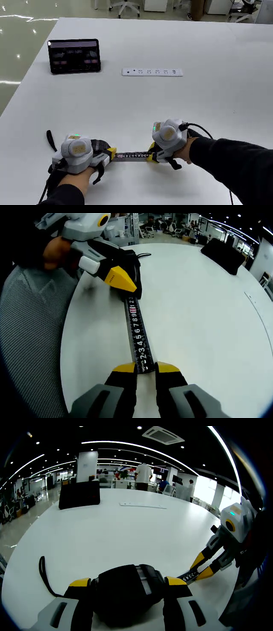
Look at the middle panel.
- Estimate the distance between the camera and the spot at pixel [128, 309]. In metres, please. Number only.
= 0.160
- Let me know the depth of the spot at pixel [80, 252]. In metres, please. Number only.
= 0.105
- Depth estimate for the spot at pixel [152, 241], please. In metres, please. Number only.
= 2.646
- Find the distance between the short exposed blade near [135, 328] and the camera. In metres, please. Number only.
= 0.138
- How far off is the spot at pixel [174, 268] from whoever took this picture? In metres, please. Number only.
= 0.252
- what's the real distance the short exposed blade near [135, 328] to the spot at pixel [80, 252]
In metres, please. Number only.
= 0.145
